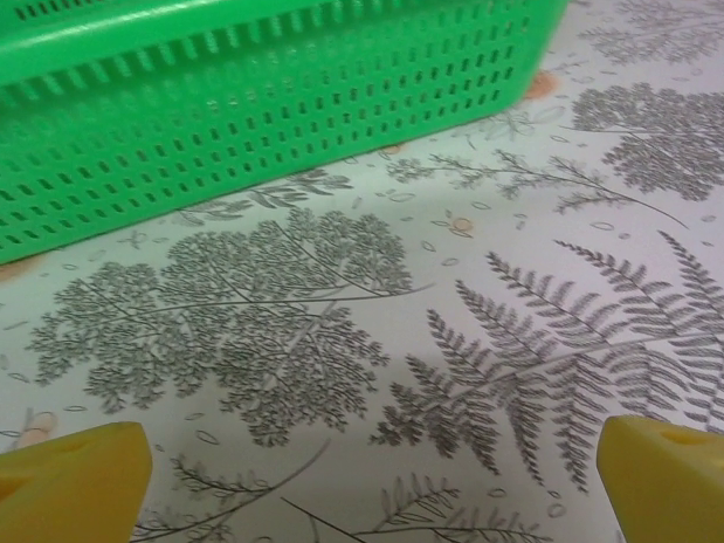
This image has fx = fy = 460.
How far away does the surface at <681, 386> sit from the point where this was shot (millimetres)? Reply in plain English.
From where the picture was taken, the surface at <681, 386> is about 149 mm away.

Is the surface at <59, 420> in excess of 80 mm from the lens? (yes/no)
Yes

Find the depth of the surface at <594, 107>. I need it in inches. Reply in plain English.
The surface at <594, 107> sits 9.5 in from the camera.

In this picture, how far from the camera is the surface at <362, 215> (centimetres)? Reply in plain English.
The surface at <362, 215> appears at a camera distance of 20.9 cm.

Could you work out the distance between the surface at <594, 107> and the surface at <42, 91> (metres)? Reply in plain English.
A string stretched from the surface at <594, 107> to the surface at <42, 91> would measure 0.246 m.

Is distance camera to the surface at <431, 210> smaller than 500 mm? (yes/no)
Yes

